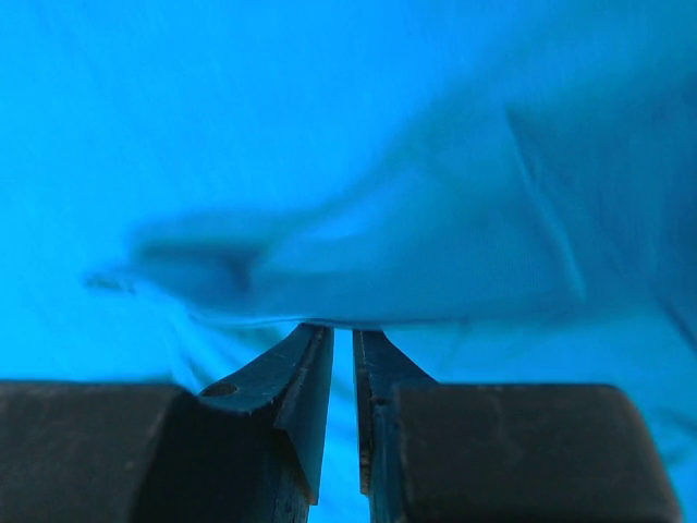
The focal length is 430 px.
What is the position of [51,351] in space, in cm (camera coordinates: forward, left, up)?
(21.6, 15.6, -4.7)

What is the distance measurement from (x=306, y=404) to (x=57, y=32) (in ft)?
0.50

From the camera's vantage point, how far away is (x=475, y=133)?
12.6 centimetres

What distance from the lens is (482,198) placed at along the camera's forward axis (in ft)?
0.43

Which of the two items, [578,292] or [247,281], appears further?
[247,281]

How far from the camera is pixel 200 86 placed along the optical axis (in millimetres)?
140

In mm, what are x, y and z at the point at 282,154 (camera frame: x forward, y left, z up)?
(143, 25, 35)

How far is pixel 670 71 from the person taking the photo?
0.11 meters

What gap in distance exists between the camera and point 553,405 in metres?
0.03

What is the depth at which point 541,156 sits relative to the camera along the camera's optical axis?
0.12m

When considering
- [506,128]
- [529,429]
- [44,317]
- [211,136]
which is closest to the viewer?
[529,429]

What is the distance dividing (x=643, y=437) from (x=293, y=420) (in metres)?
0.06

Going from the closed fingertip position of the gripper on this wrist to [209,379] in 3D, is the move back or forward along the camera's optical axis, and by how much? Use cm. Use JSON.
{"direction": "forward", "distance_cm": 4.3}

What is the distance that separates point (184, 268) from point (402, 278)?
0.09m

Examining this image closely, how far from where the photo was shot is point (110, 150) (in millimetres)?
159

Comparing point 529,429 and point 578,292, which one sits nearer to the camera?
point 529,429

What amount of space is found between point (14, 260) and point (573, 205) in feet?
0.77

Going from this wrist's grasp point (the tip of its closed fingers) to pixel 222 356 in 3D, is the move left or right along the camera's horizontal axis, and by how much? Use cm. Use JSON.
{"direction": "left", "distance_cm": 5.3}

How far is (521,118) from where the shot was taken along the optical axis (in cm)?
12.1

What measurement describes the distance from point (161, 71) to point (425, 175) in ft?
0.31

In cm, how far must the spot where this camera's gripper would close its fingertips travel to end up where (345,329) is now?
2.0

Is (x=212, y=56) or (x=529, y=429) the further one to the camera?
(x=212, y=56)

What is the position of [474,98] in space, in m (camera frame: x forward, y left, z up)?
(0.122, -0.033, 0.046)

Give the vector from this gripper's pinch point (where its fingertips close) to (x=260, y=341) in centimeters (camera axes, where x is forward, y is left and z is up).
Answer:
(2.8, 3.5, -1.5)

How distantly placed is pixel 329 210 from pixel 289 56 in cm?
5.0

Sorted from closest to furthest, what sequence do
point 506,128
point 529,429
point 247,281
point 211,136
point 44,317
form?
point 529,429
point 506,128
point 211,136
point 247,281
point 44,317

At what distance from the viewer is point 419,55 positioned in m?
0.12
